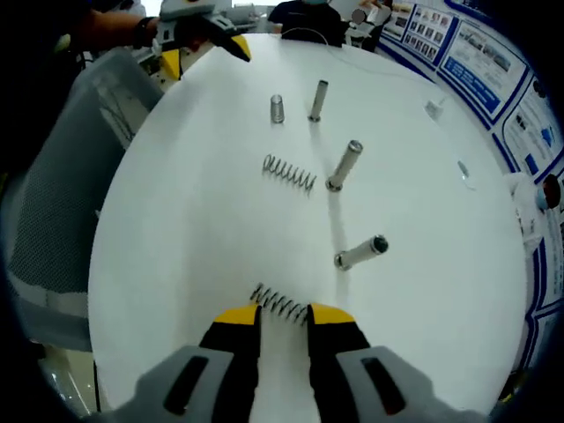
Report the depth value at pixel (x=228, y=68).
I'd estimate 27.9 cm.
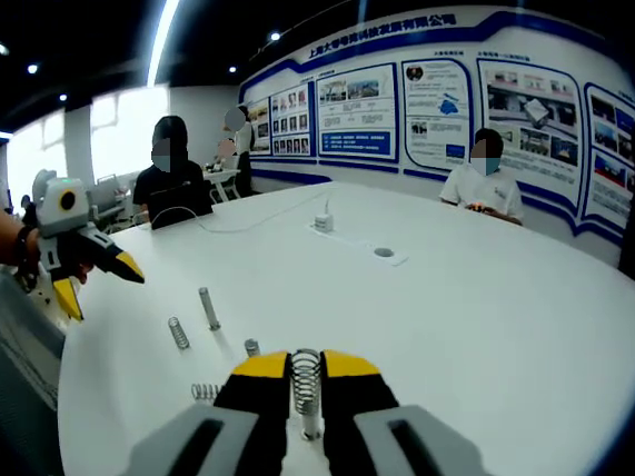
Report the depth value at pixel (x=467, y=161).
I'd estimate 163.2 cm.
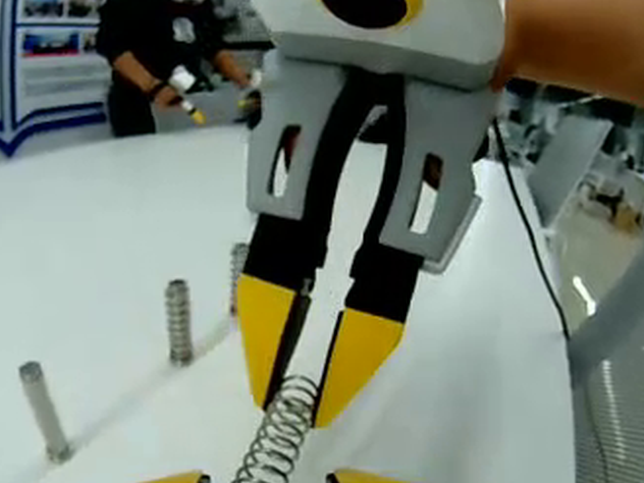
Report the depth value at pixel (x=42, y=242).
I'd estimate 40.7 cm.
